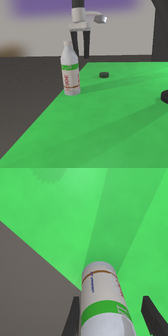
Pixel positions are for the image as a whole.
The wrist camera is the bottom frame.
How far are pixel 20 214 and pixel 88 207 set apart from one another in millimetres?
109

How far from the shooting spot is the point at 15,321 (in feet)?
4.90

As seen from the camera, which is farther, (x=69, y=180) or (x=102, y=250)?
(x=102, y=250)

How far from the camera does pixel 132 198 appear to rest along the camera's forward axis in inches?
9.62

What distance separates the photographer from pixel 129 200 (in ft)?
0.81

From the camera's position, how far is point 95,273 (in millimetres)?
257

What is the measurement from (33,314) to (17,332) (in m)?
0.29

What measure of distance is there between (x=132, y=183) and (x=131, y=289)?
19.9 centimetres

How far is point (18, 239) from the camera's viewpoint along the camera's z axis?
1.14 metres

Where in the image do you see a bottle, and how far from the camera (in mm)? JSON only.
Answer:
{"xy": [103, 303], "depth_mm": 195}

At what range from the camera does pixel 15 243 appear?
3.792 ft

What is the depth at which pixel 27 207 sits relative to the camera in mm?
250

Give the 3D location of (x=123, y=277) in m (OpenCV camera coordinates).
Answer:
(0.078, 0.049, 0.307)

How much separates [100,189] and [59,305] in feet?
4.33

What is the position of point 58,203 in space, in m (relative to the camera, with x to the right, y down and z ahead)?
(-0.040, -0.075, 0.248)

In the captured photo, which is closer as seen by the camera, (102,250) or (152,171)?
(152,171)

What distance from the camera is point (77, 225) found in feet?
0.86
